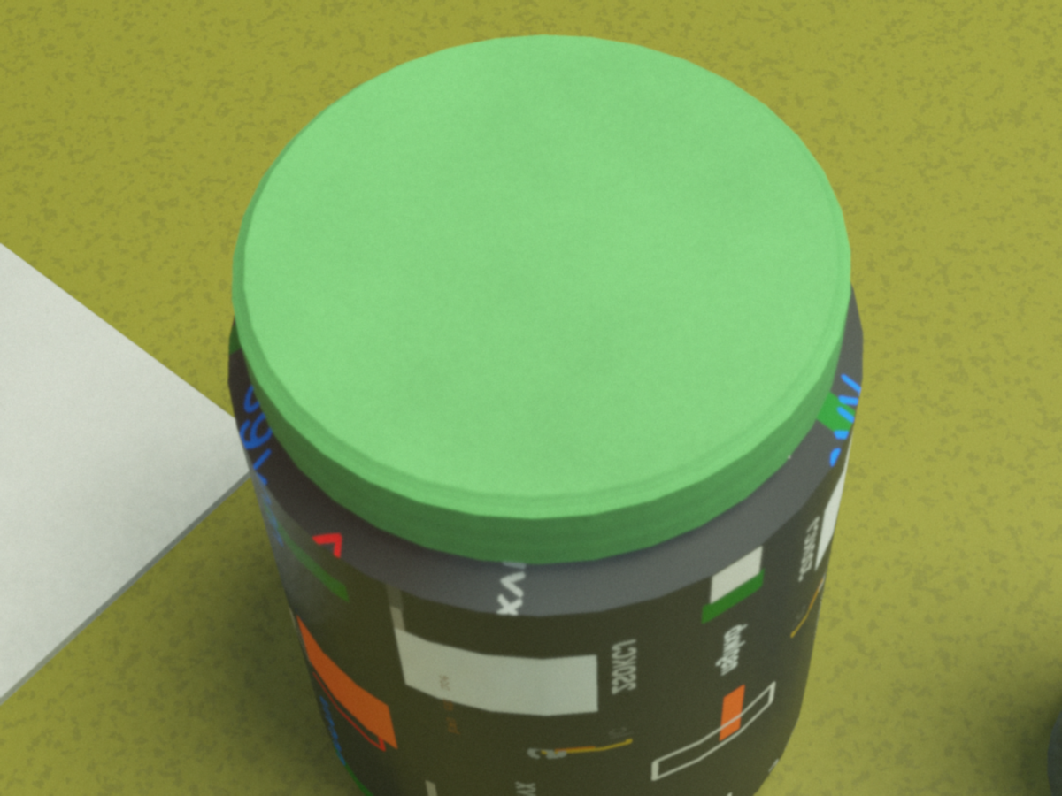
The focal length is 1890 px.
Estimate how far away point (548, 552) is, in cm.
23.5
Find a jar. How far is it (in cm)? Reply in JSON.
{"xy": [549, 418], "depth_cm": 23.4}
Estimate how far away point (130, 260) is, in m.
0.405
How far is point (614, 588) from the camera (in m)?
0.241
